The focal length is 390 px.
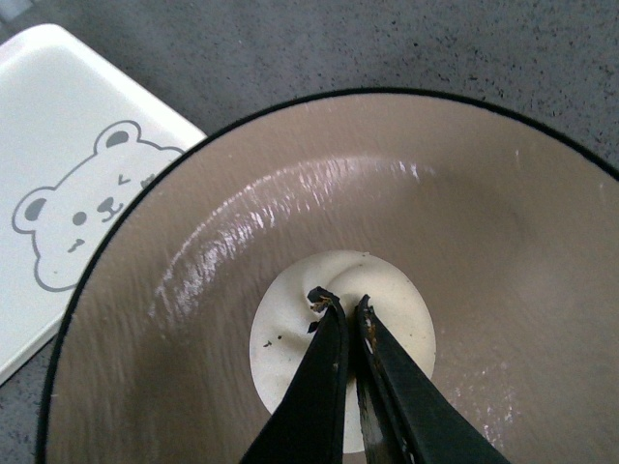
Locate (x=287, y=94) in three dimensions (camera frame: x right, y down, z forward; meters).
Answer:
(-0.014, -0.094, 0.251)

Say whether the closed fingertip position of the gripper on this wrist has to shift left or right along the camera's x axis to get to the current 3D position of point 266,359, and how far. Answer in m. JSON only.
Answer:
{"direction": "left", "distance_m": 0.020}

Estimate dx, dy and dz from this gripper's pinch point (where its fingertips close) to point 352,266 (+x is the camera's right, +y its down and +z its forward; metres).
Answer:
(0.003, -0.014, 0.004)

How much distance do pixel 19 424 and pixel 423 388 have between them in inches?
8.25

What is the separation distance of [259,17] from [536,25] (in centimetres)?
19.3

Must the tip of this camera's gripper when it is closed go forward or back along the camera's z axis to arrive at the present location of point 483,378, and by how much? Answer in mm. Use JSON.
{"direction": "forward", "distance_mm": 34}

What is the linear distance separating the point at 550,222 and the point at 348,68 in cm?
16.6

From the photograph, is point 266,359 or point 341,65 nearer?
point 266,359

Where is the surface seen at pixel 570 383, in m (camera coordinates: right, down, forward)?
(0.085, 0.047, 0.124)

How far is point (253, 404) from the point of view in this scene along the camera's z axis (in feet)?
0.48

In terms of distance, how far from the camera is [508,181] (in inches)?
5.75

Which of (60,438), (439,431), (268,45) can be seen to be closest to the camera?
(439,431)

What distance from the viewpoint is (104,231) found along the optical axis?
230 millimetres

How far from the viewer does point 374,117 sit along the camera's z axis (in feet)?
0.54

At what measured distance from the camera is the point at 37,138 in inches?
11.39

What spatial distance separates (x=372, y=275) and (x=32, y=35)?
39.9cm

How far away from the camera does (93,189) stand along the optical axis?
250mm

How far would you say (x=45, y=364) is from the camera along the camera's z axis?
198 millimetres

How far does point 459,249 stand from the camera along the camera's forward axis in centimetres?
15.5

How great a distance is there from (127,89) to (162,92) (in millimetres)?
26

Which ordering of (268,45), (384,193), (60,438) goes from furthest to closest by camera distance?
(268,45), (384,193), (60,438)

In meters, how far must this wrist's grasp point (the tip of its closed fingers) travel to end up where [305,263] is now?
0.02

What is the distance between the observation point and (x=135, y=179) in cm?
24.4

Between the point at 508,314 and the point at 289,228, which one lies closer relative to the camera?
the point at 508,314

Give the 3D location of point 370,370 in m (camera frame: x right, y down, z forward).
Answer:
(0.012, 0.026, 0.075)

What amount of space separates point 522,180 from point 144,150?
0.729 ft
